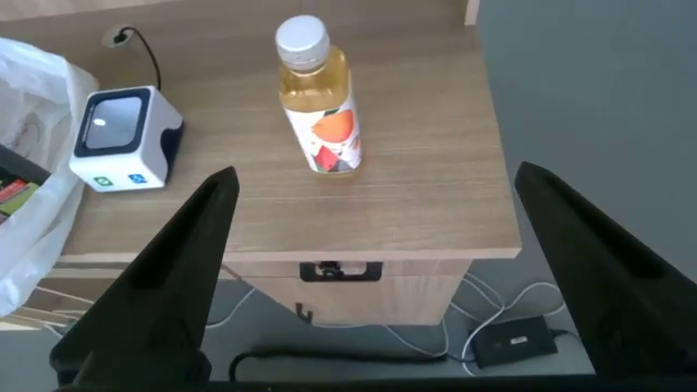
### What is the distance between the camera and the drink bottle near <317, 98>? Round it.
12 in

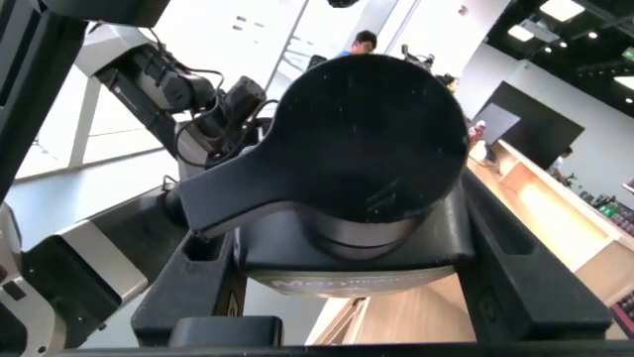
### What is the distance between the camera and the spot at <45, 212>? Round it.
43 in

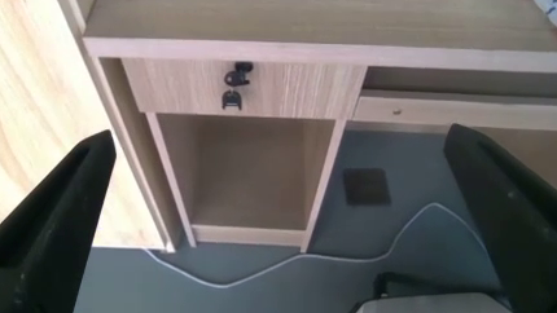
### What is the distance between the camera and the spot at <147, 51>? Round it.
18 in

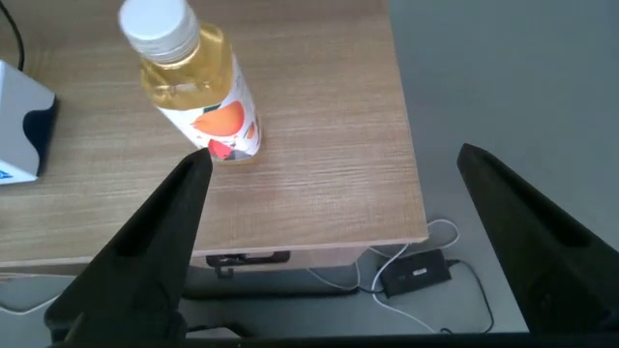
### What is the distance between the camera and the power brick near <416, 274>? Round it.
38 in

